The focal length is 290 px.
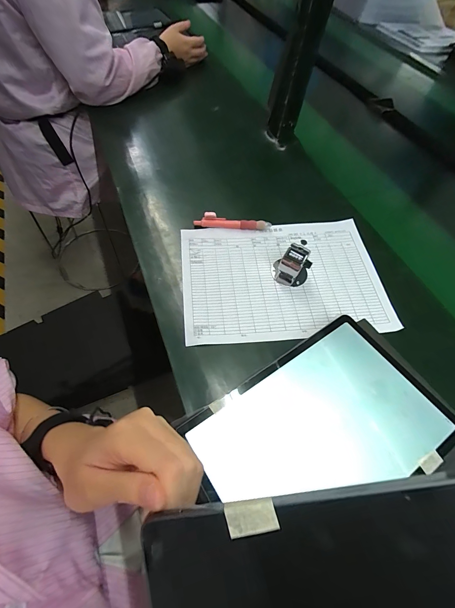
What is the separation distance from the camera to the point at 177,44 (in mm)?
753

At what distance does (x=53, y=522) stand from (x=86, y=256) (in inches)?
53.58

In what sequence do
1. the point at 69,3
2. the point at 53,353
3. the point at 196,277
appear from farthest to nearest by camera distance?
the point at 53,353 → the point at 69,3 → the point at 196,277

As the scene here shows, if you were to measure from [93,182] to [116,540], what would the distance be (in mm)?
891

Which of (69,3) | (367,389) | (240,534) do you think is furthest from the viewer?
(69,3)

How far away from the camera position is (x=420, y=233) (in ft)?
3.808

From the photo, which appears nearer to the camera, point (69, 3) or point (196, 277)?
point (196, 277)

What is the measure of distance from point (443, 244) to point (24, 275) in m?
1.816

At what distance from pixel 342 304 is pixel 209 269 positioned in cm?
20.2

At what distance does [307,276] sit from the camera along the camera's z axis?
1.434ft

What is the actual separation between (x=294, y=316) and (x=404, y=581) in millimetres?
297

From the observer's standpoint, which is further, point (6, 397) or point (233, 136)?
point (233, 136)

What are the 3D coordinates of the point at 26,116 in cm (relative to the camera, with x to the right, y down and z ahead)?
(-54.4, -50.7, 73.5)

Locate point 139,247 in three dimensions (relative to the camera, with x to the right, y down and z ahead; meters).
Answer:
(-0.145, -0.093, 0.457)

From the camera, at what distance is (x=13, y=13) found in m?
0.587

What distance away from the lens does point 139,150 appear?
1.932ft

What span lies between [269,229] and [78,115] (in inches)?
26.77

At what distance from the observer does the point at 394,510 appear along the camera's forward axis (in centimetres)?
12.9

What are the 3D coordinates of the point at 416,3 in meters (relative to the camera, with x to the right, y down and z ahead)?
(0.795, -1.271, 1.268)

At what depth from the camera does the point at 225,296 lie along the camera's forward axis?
0.416 metres

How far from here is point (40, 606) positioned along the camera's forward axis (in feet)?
0.649

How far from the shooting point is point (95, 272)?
1.329 meters

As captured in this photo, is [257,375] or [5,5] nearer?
[257,375]
